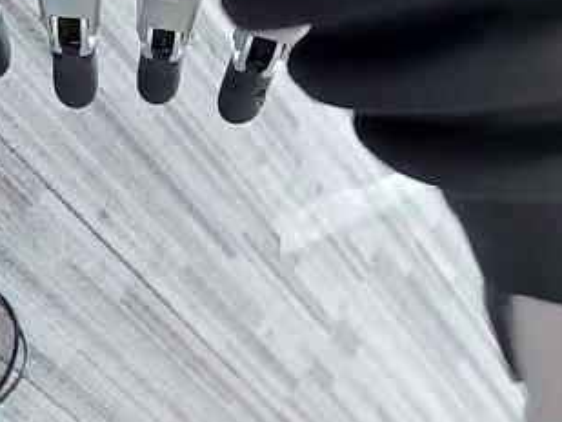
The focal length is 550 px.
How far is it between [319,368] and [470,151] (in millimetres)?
859

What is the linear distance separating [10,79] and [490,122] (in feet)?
2.08

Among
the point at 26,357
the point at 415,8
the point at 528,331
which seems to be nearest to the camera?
the point at 415,8

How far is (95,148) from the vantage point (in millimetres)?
661

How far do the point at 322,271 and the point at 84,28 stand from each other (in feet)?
2.54

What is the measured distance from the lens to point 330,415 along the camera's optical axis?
91.2cm

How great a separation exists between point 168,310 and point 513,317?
0.67m

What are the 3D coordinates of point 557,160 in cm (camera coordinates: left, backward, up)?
(-3.1, -7.2, 0.6)

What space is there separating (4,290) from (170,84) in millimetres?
516

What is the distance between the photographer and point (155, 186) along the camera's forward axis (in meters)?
0.71

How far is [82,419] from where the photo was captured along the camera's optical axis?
658 mm

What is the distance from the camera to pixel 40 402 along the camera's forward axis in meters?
0.62

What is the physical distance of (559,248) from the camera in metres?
0.08

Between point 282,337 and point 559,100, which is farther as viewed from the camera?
point 282,337

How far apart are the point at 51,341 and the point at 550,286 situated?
2.115 feet

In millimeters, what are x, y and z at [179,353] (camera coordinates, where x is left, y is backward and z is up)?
(143, -742, -196)

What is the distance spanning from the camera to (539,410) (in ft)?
0.36

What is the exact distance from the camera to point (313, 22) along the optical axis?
0.209 feet

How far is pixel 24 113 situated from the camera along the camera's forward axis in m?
0.60

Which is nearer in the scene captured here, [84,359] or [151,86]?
[151,86]

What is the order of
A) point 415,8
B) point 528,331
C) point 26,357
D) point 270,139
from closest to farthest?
1. point 415,8
2. point 528,331
3. point 26,357
4. point 270,139

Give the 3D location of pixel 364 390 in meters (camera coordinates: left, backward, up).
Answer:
(-0.128, -0.958, -0.295)
